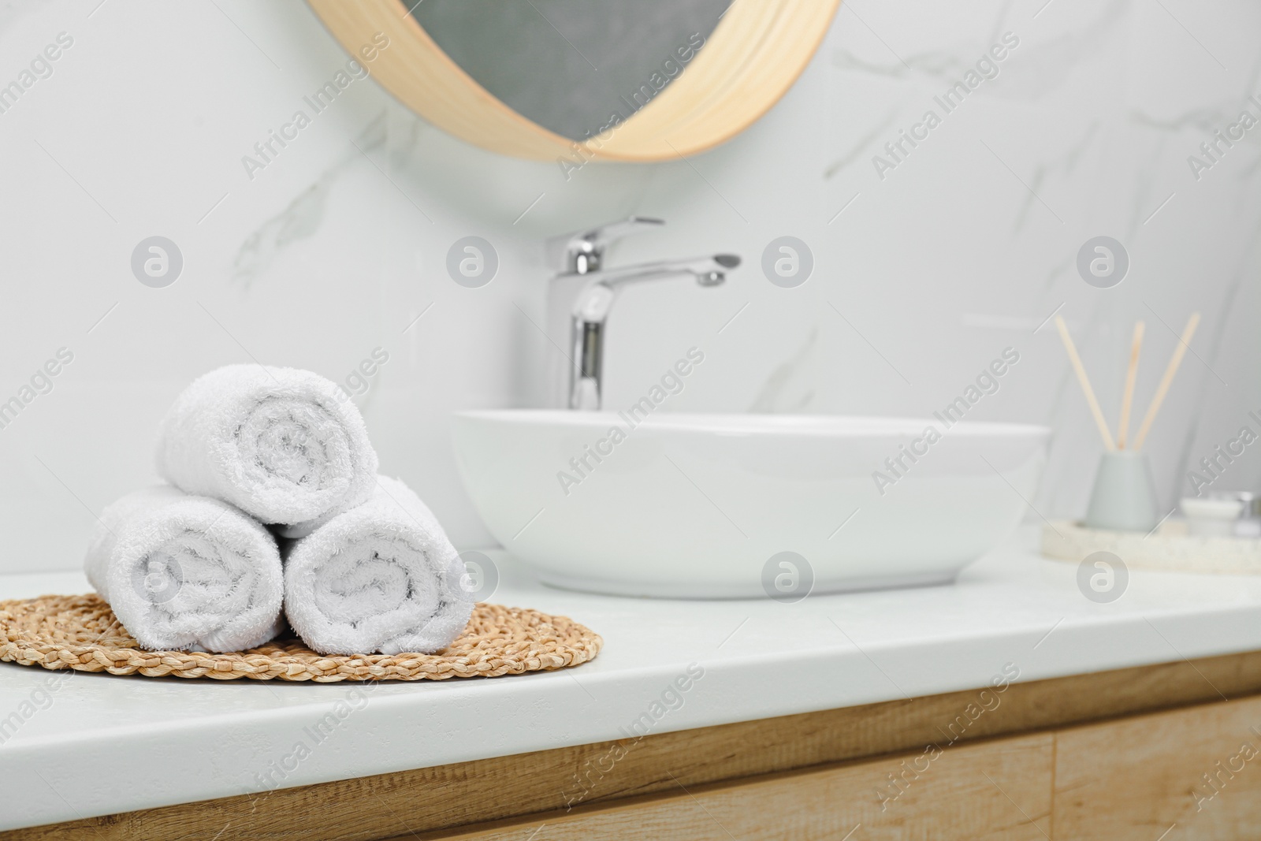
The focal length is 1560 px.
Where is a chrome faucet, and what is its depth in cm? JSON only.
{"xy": [599, 294], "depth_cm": 130.0}
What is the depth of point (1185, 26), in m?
1.80
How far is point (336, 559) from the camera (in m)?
0.89
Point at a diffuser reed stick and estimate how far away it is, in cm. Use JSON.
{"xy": [1166, 380], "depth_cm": 146.7}
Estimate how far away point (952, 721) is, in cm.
100.1
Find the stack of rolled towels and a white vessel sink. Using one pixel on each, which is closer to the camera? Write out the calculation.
Stack of rolled towels: pixel (274, 531), depth ≈ 91.1 cm
White vessel sink: pixel (745, 496), depth ≈ 108.3 cm
Compare the depths: 91.1 < 108.3
Closer to the camera: stack of rolled towels
